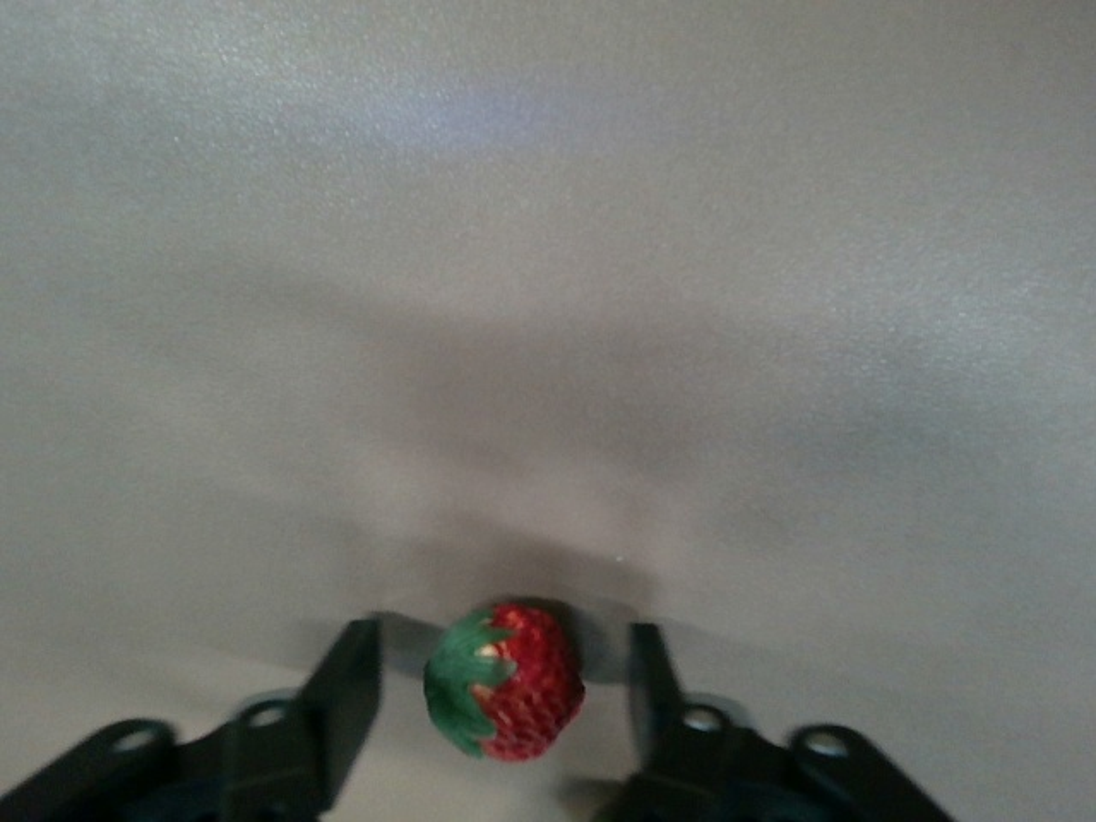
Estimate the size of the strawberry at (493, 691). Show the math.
Real span ≈ 3.0 cm
Edges: (449, 736), (558, 627)
Apparent span = sqrt((558 - 449)^2 + (736 - 627)^2) = 154 px
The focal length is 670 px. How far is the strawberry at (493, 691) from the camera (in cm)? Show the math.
Depth = focal length * real span / apparent span = 670 * 3.0 / 154 = 13.1 cm
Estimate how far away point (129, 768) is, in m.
0.099
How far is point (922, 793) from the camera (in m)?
0.094
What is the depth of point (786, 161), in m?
0.128
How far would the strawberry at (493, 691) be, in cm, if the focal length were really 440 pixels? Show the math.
Depth = focal length * real span / apparent span = 440 * 3.0 / 154 = 8.6 cm
